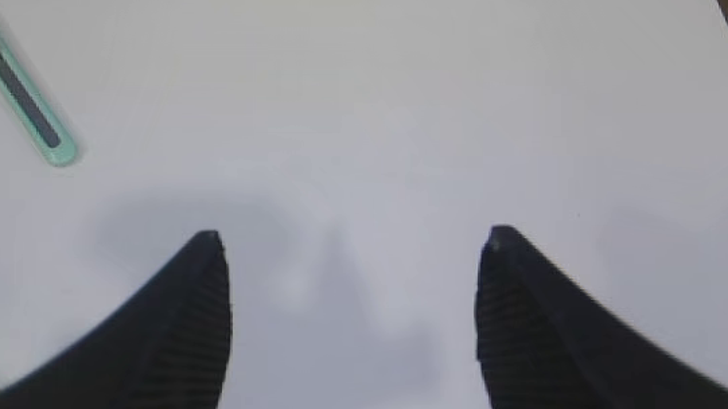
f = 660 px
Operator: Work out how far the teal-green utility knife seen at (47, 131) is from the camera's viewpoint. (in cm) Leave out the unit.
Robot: 34.2
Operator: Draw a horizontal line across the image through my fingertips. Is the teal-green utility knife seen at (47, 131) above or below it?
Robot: above
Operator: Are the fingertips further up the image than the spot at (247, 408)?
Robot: yes
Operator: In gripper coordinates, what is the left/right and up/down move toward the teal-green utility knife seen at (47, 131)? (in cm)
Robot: 15.2 left, 7.8 down
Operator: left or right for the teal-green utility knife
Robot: left
